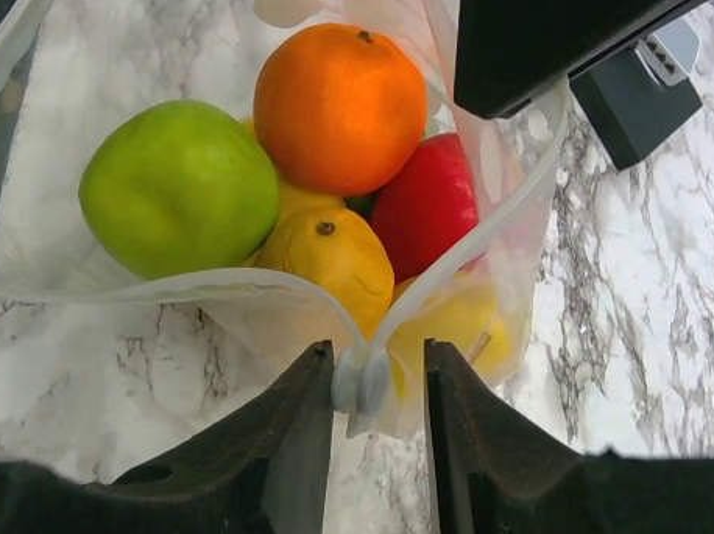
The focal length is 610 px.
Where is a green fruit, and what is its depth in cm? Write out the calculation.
Position in the image: (180, 187)
Edges: (116, 259), (246, 129)
Apparent span = sqrt((246 - 116)^2 + (259 - 129)^2) = 184 px
True span: about 6.9 cm
Distance = focal length * true span / apparent span = 610 * 6.9 / 184 = 22.9 cm
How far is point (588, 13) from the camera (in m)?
0.116
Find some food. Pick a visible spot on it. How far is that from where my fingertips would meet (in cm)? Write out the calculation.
Where the fingertips would meet: pixel (384, 357), depth: about 14.9 cm
Food: pixel (339, 94), depth: about 23.7 cm
Forward = object depth - fingertip depth = 23.7 - 14.9 = 8.8 cm
Right of the fingertips: about -2.1 cm
Down from the fingertips: about -9.1 cm
Total distance = sqrt(forward^2 + right^2 + down^2) = sqrt(8.8^2 + (-2.1)^2 + (-9.1)^2) = 12.8 cm
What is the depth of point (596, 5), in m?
0.114
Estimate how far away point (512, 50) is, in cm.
13.3
